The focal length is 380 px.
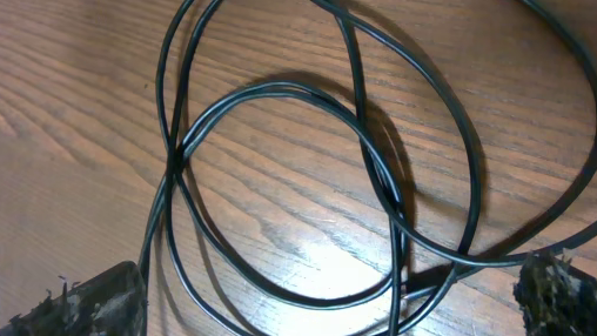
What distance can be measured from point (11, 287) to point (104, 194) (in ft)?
0.457

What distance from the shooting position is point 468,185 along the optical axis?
0.604 feet

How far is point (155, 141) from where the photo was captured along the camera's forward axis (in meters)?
0.265

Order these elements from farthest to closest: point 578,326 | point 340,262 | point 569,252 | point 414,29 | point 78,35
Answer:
1. point 78,35
2. point 340,262
3. point 414,29
4. point 569,252
5. point 578,326

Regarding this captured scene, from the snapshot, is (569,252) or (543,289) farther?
(569,252)

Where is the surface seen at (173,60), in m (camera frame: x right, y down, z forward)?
(-0.083, -0.072, 0.256)

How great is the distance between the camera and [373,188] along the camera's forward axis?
204mm

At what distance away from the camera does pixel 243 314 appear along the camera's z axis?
0.791 feet

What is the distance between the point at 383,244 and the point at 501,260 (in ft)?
0.196

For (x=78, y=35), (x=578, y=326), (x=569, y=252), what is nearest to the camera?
(x=578, y=326)

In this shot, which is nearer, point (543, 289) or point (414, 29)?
point (543, 289)

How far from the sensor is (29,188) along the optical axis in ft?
1.059

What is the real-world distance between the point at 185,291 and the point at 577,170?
0.237 metres

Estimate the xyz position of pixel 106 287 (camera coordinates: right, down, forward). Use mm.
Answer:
(-41, 25, 83)

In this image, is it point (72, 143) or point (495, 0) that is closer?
point (495, 0)

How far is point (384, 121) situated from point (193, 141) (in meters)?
0.123

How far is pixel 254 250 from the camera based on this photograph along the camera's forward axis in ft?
0.774

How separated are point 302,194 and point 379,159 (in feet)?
0.175

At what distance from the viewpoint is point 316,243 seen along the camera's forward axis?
0.219 meters

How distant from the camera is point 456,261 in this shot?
166 millimetres

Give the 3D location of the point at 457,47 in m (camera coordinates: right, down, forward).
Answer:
(0.079, -0.060, 0.183)

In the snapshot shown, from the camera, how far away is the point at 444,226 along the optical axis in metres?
0.190

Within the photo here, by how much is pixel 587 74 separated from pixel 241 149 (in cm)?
18.2
